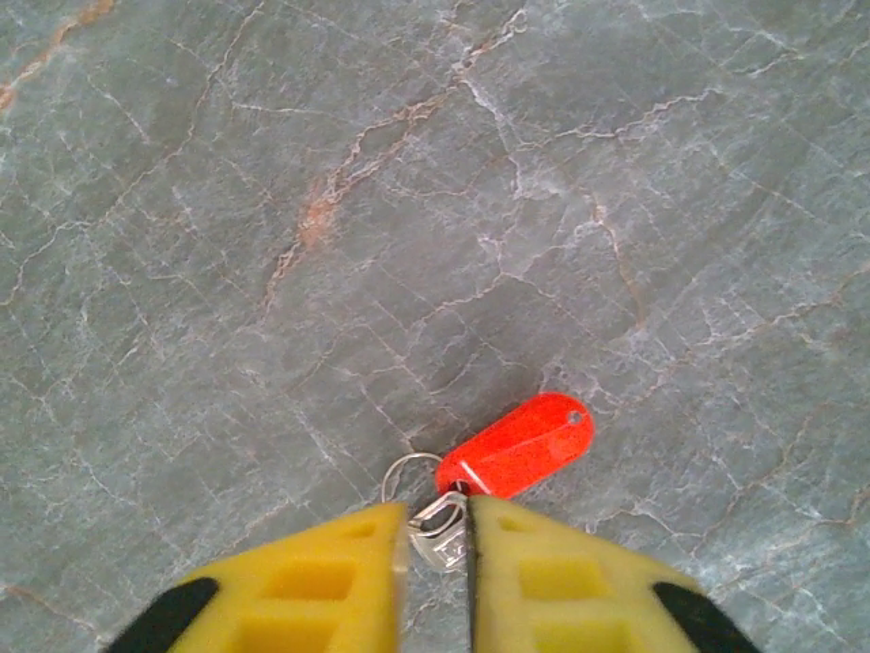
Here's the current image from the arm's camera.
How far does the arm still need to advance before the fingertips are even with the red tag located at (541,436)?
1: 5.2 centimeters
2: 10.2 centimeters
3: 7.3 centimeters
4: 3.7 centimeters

1

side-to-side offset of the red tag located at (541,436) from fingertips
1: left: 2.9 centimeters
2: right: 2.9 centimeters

2

